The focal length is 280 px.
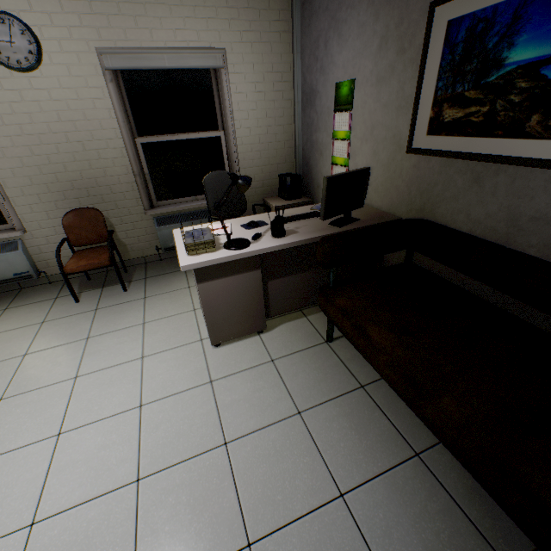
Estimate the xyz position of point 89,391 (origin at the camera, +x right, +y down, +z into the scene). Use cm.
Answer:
(-142, 88, 209)

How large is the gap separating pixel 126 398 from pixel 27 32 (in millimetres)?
3465

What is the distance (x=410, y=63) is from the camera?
2.03 metres

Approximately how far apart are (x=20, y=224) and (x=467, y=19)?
4524 millimetres

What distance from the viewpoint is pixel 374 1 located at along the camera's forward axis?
2.19 metres

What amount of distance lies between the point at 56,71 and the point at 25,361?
2.85m

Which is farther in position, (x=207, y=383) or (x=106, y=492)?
(x=207, y=383)

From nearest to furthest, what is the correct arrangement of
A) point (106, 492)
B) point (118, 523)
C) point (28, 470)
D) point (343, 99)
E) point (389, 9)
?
1. point (118, 523)
2. point (106, 492)
3. point (28, 470)
4. point (389, 9)
5. point (343, 99)

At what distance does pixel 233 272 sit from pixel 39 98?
2.88 m

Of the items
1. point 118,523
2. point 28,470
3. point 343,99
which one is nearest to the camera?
point 118,523

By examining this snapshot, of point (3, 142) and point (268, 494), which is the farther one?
point (3, 142)

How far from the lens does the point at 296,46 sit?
3277 millimetres

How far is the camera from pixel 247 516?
4.50ft

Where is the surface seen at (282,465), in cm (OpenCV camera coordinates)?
(4, 108, 157)

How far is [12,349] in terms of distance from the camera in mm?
2557

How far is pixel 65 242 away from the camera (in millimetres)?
3189

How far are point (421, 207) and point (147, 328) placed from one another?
2698 millimetres

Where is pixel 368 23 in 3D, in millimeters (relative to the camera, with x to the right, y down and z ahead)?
(775, -2091, 2287)

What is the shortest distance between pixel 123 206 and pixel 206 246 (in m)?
2.25

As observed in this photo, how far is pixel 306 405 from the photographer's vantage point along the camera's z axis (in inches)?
74.0

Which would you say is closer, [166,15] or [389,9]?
[389,9]

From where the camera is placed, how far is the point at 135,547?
1.30m

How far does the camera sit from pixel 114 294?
3.29 metres
